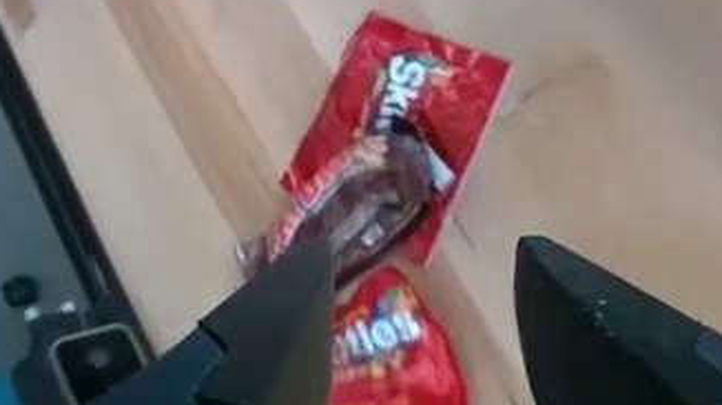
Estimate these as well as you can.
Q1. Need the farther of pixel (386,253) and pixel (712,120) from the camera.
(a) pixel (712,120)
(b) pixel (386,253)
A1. (b)

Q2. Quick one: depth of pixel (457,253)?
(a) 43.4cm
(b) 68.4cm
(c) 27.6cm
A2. (c)

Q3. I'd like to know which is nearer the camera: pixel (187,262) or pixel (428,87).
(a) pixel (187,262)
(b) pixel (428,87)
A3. (b)

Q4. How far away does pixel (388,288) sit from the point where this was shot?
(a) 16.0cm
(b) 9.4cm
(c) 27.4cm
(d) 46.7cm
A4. (c)

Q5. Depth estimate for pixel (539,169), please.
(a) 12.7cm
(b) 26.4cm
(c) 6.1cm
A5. (b)

